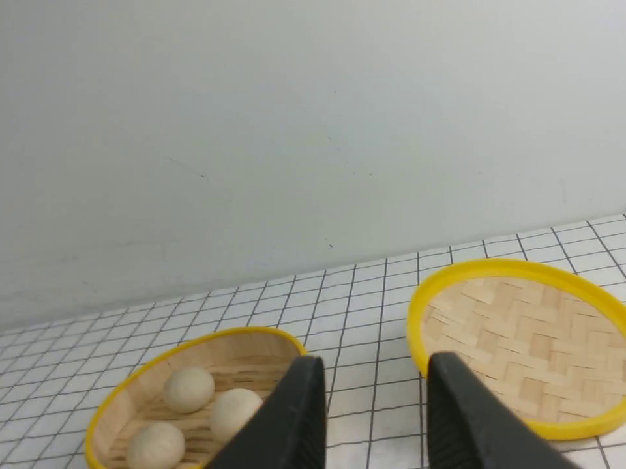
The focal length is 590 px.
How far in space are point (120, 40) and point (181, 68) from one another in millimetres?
81

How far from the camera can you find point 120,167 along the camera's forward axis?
86.2 centimetres

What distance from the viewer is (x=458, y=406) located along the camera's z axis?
0.091 meters

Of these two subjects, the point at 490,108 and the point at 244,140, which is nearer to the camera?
the point at 490,108

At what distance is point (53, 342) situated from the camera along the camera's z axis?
3.148 ft

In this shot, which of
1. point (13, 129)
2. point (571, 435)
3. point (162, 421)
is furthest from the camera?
point (13, 129)

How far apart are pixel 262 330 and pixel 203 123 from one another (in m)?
0.311

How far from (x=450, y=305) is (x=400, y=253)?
0.277 meters

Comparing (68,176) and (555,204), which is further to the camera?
(68,176)

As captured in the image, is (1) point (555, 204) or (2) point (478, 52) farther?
(1) point (555, 204)

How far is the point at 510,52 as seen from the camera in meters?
0.693

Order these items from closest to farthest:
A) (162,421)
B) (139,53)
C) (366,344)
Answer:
(162,421) < (366,344) < (139,53)

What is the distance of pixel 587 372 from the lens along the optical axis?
516 mm

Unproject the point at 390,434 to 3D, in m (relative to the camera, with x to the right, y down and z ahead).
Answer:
(0.071, 0.184, 0.536)

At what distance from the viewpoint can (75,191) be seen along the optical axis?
897 millimetres

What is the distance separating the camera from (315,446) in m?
0.110

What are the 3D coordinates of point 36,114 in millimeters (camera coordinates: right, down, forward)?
(-378, -165, 845)

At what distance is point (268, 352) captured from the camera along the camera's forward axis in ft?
2.110

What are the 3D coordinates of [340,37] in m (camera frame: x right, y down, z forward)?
(0.033, -0.237, 0.717)

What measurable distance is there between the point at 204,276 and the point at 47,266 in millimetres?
261

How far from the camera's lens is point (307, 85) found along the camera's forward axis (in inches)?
29.64

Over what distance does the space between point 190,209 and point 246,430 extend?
0.807m

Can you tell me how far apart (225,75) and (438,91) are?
0.269m
